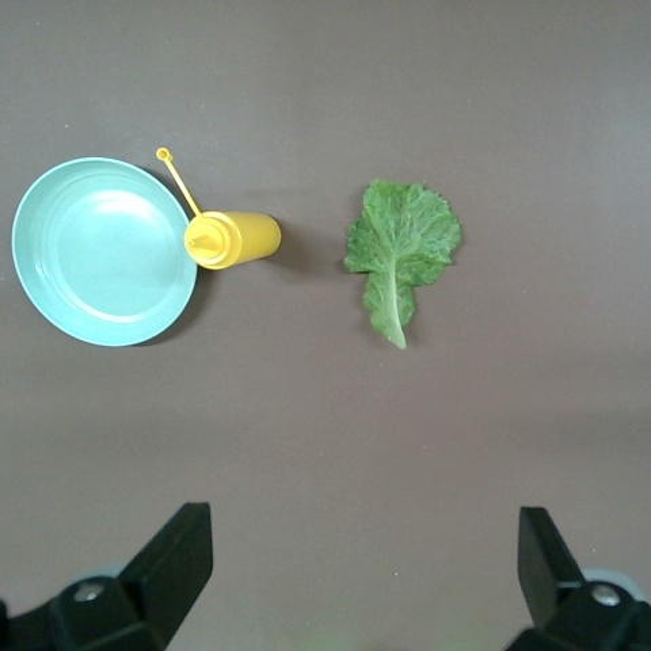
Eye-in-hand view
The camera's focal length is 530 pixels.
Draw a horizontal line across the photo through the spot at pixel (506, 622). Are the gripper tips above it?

yes

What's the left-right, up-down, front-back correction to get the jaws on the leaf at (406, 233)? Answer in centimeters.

1.6cm to the right; 11.2cm up; 40.1cm forward

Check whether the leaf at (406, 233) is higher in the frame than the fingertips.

yes

